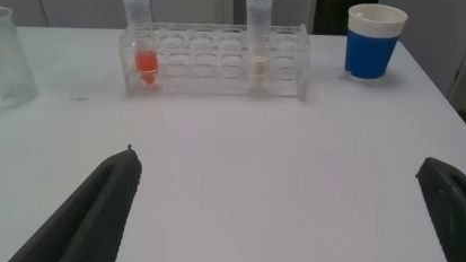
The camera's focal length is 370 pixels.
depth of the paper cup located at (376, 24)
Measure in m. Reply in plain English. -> Seen from the camera, the paper cup located at (376, 24) lies at a depth of 0.470 meters.
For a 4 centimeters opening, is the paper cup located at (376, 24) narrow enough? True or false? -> False.
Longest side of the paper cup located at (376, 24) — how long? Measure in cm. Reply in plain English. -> The longest measurement of the paper cup located at (376, 24) is around 10.0 centimeters.
